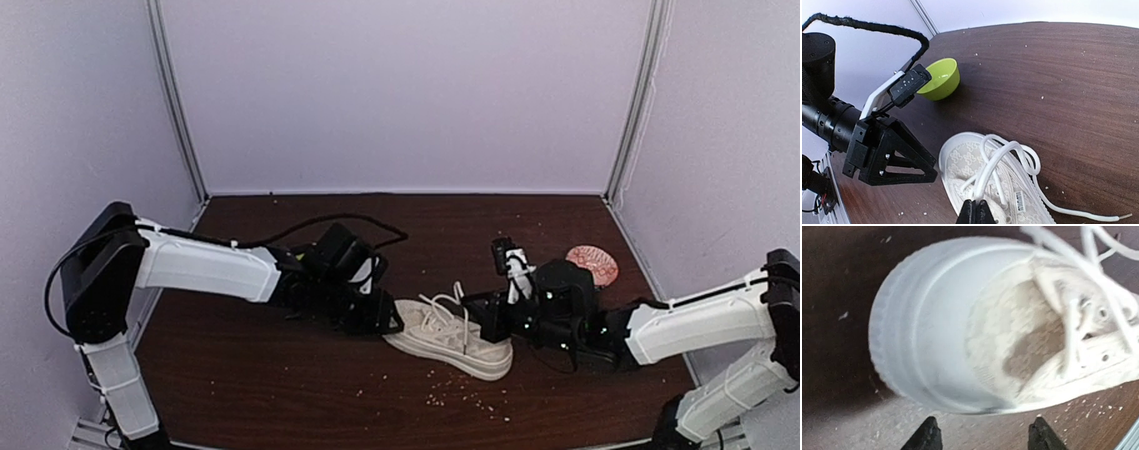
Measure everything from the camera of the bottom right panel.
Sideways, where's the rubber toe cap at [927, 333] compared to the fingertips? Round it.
It's 2 centimeters to the left.

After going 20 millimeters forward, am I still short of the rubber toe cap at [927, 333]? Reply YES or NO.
NO

